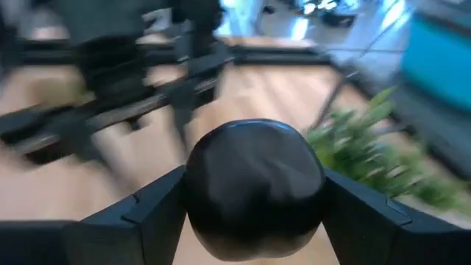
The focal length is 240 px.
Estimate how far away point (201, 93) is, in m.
0.24
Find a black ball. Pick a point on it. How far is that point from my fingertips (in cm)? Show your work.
Where the fingertips would meet: at (256, 174), depth ~ 10.9 cm
Black ball: at (254, 177), depth ~ 8.0 cm
Ahead = object depth - fingertip depth = 8.0 - 10.9 = -2.9 cm
Right of the fingertips ~ -0.4 cm
Down from the fingertips ~ -0.4 cm
Straight-line distance = sqrt(ahead**2 + right**2 + down**2) = sqrt((-2.9)**2 + (-0.4)**2 + (-0.4)**2) = 3.0 cm
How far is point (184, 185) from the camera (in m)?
0.09
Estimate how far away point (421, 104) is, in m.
0.27
